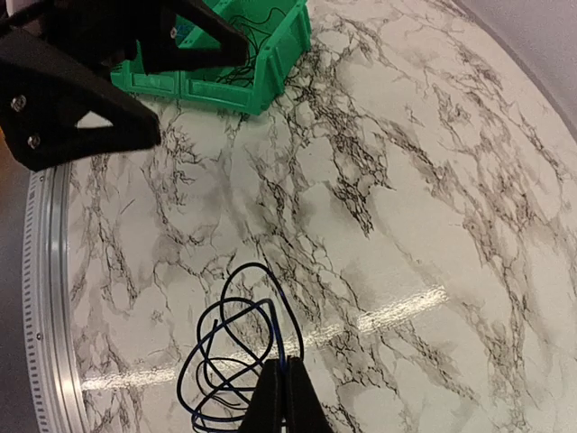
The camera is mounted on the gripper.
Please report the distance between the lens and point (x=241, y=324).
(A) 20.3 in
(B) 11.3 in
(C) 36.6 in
B
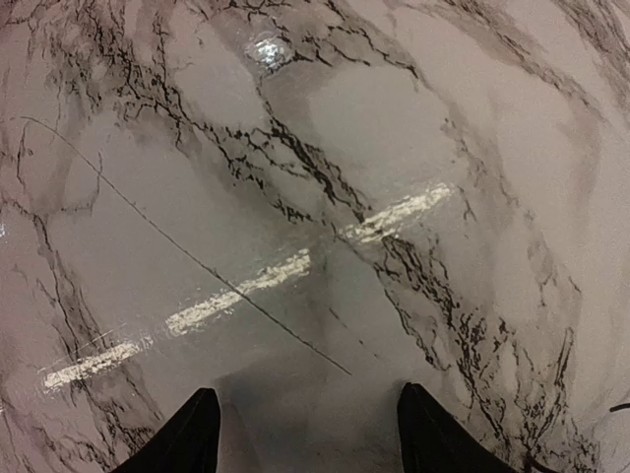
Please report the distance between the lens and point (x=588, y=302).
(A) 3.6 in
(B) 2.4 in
A
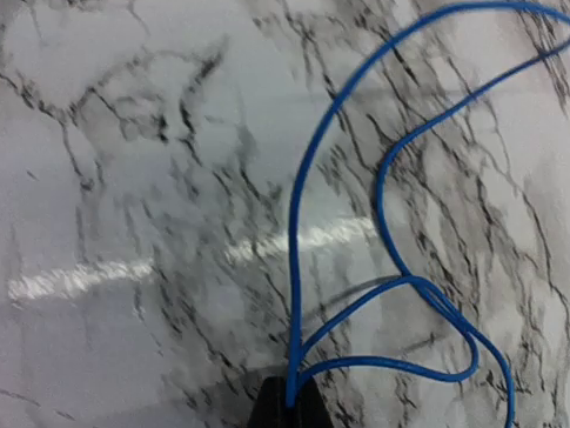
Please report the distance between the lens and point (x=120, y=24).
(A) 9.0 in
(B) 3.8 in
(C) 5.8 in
B
